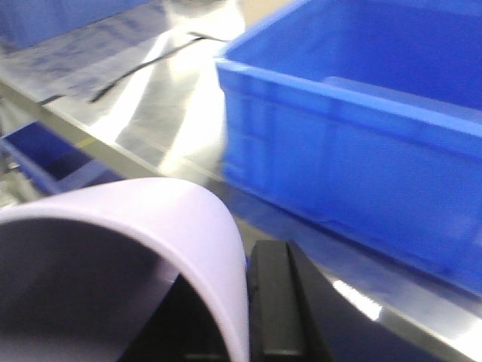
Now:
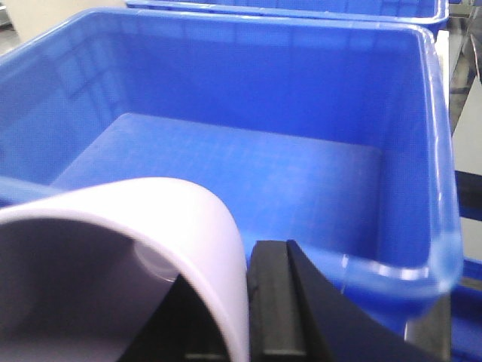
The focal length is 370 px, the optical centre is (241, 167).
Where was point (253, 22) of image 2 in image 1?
out of view
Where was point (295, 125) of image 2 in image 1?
out of view
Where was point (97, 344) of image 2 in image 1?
moved
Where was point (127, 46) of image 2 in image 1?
[362, 12]
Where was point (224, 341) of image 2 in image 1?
on the gripper
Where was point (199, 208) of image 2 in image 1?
moved
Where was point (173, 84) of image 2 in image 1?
[395, 52]
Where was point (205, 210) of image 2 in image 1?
moved
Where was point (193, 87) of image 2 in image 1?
[415, 56]
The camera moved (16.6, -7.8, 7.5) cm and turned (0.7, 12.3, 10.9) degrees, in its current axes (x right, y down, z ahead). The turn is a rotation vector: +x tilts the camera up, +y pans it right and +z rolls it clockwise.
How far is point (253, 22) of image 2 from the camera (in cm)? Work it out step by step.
Same point in image 1: out of view, so can't triangulate
Depth by eye: about 42.9 cm
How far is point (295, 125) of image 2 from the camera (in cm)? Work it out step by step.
Same point in image 1: out of view, so can't triangulate
Depth by eye: about 50.1 cm
